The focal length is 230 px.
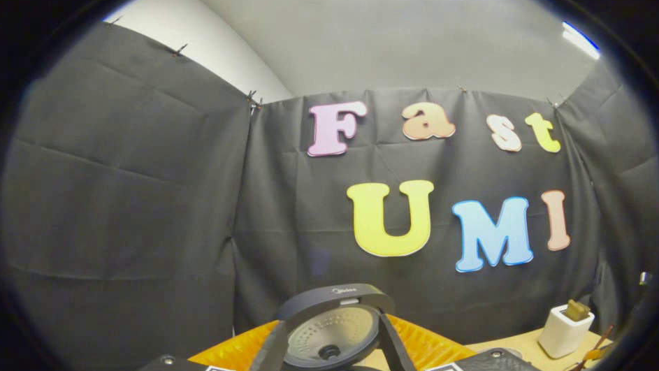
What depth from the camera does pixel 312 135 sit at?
109.5 centimetres

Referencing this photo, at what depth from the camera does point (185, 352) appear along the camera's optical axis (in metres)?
0.480

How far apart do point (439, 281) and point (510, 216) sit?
0.436 meters

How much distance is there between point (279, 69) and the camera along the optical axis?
2426 mm

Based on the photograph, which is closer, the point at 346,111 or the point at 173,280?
the point at 173,280

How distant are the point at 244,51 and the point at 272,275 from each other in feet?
7.633

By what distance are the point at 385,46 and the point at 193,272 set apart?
2.644 m

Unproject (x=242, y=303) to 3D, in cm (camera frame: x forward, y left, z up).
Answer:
(83.9, 40.9, -60.7)

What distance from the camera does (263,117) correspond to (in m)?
1.242

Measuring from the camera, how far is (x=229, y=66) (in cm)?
159.6

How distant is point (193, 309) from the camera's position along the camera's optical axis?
627 millimetres

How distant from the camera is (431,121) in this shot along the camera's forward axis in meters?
0.963

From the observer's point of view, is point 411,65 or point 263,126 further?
point 411,65

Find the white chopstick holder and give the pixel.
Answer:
(564,331)

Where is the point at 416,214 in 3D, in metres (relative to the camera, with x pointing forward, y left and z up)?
(0.811, -0.337, -0.124)

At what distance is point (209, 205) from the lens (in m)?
0.885

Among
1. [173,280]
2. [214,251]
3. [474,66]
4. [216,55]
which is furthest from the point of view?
[474,66]

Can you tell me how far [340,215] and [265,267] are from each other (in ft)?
1.373
